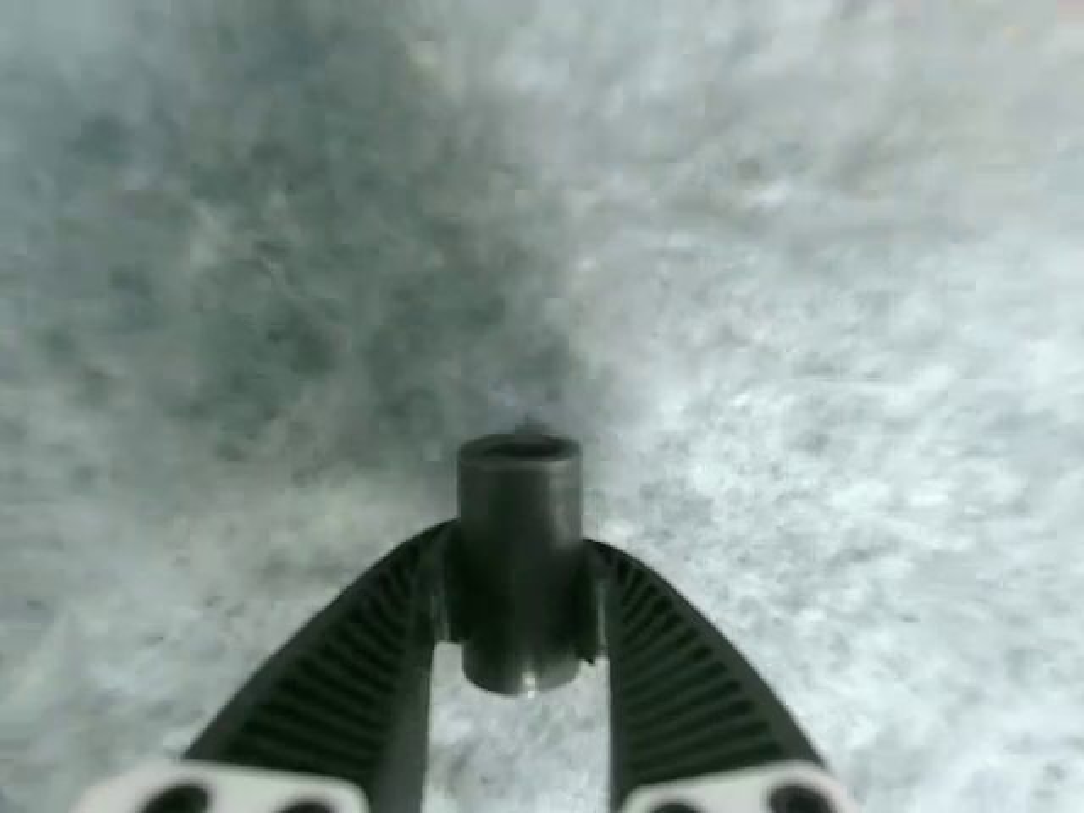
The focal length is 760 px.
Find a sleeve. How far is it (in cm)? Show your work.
Location: (519, 500)
Edge pixels: (446, 560), (591, 560)
Size in pixels = 591 - 446 = 145 px
True size ≈ 2.2 cm
Distance = focal length × true size / size in pixels = 760 × 2.2 / 145 = 11.5 cm
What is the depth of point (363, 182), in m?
0.13
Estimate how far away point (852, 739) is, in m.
0.15
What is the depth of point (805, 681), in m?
0.15
